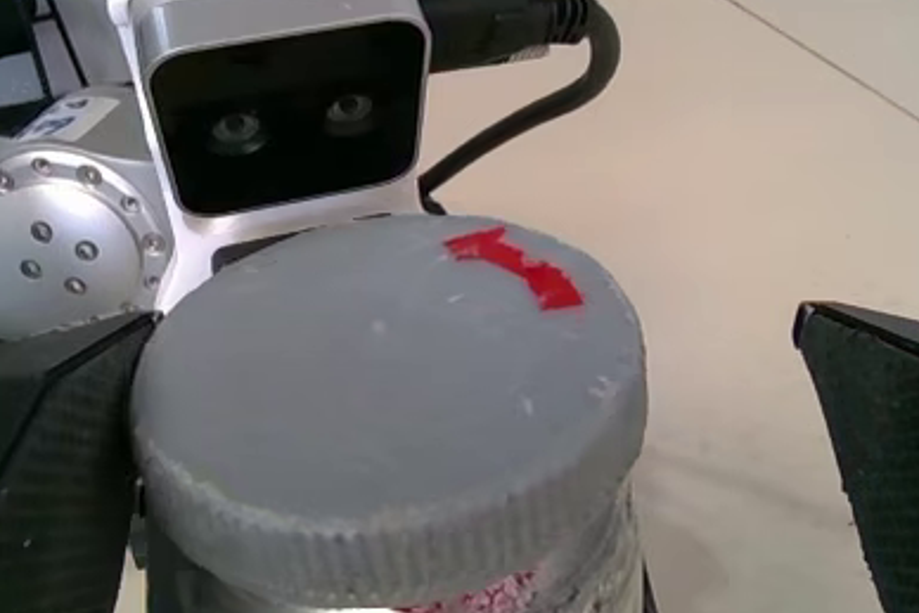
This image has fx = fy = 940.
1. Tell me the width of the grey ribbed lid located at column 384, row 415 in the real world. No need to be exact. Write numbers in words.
Five centimetres
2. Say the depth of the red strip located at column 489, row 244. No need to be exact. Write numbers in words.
Ten centimetres
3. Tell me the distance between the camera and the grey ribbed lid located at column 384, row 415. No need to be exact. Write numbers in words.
Eight centimetres
